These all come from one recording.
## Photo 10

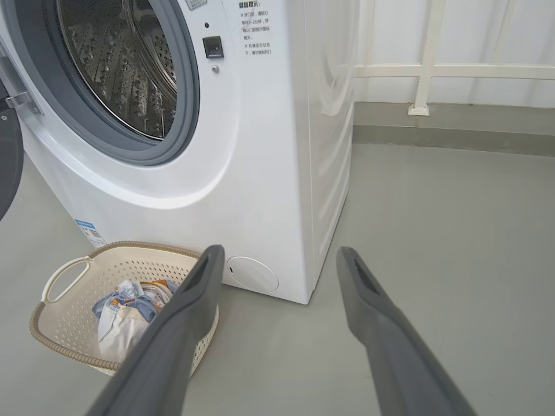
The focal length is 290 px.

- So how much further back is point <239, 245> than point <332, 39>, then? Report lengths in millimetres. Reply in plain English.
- The additional distance from the camera to point <239, 245>, beyond point <332, 39>, is 89mm.
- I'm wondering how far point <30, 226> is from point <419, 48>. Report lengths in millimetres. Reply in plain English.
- Taking depth into account, point <419, 48> and point <30, 226> are 1428mm apart.
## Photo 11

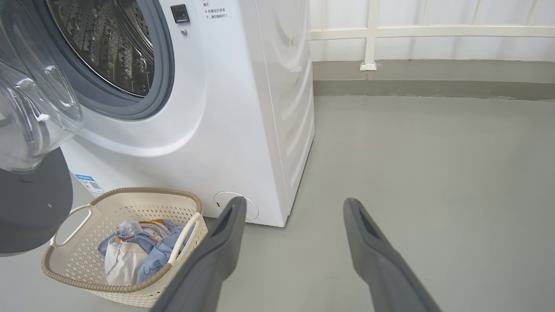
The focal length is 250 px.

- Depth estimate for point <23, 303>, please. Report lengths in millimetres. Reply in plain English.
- The z-distance from the camera to point <23, 303> is 532mm.
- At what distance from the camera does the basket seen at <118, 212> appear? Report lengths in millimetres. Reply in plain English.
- Along the camera's viewing axis, the basket seen at <118, 212> is 600mm out.
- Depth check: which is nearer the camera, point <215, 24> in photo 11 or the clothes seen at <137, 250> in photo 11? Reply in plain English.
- Depth-wise, of point <215, 24> in photo 11 and the clothes seen at <137, 250> in photo 11, the nearer is point <215, 24> in photo 11.
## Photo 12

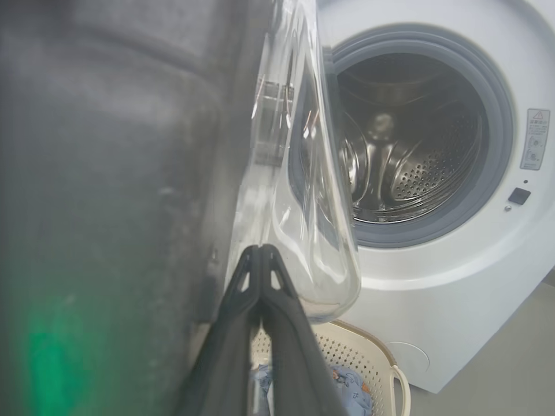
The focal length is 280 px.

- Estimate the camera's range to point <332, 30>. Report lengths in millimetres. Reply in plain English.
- Along the camera's viewing axis, point <332, 30> is 367mm out.
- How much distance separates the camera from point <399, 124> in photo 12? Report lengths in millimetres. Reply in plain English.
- Measured from the camera, point <399, 124> in photo 12 is 450mm away.
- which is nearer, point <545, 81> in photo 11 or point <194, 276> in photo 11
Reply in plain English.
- Depth-wise, of point <545, 81> in photo 11 and point <194, 276> in photo 11, the nearer is point <194, 276> in photo 11.
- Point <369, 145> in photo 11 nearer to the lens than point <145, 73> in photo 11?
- no
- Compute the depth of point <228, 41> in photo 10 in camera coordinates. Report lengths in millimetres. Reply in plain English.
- In camera coordinates, point <228, 41> in photo 10 has a depth of 308mm.
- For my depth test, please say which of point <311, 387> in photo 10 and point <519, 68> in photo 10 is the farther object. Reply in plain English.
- Between point <311, 387> in photo 10 and point <519, 68> in photo 10, the greater distance from the camera belongs to point <519, 68> in photo 10.
